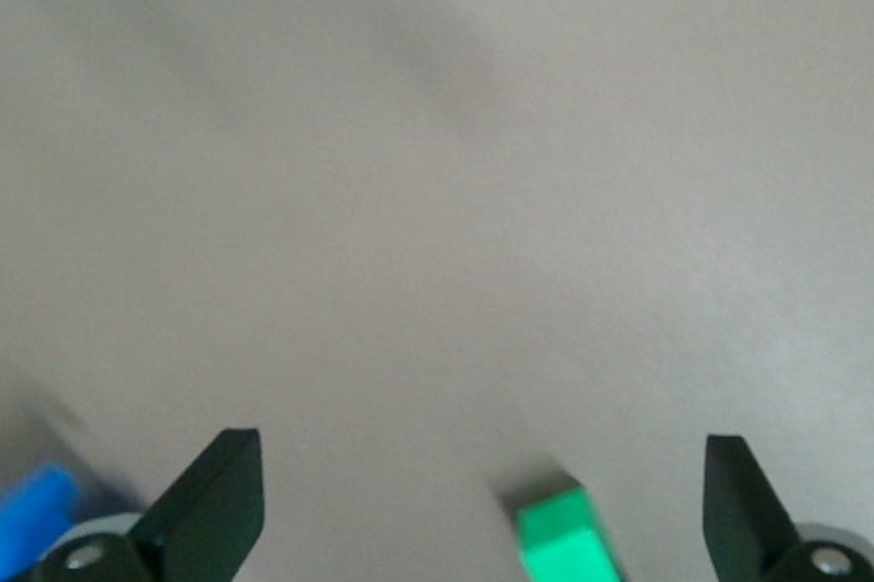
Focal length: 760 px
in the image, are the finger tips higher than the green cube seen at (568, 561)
Yes

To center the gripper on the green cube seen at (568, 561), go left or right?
Right

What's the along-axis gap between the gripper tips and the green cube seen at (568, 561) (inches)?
6.4in

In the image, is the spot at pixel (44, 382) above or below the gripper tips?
Above

